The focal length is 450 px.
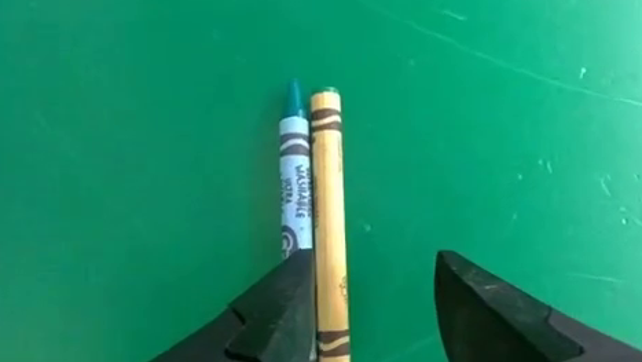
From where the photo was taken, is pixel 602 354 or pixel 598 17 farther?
pixel 598 17

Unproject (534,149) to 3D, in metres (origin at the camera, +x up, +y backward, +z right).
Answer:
(0.010, -0.135, 0.066)

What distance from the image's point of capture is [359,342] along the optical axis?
0.12 metres

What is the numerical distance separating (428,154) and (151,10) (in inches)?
3.73

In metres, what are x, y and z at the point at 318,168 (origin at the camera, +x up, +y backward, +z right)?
(0.003, -0.124, -0.001)

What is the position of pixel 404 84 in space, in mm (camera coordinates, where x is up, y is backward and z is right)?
(30, -138, 26)

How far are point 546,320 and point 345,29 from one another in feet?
0.34

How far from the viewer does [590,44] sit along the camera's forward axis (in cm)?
14.4

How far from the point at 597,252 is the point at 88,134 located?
153 mm

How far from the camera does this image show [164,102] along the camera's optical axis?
134 millimetres

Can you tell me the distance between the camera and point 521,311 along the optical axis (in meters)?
0.07

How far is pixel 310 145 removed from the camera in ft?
0.42

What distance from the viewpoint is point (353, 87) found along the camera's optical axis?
13.7 cm

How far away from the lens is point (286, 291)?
0.08 metres

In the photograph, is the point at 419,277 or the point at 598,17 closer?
the point at 419,277

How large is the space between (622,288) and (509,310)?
0.262 feet

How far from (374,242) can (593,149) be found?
7.6 cm

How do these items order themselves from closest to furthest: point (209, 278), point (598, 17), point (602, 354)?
1. point (602, 354)
2. point (209, 278)
3. point (598, 17)

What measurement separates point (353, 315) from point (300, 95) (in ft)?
0.21

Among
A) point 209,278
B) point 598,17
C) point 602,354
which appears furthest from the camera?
point 598,17

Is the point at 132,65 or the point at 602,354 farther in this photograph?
the point at 132,65

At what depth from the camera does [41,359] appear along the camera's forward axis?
0.12m

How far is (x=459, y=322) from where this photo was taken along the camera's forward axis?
0.288 feet
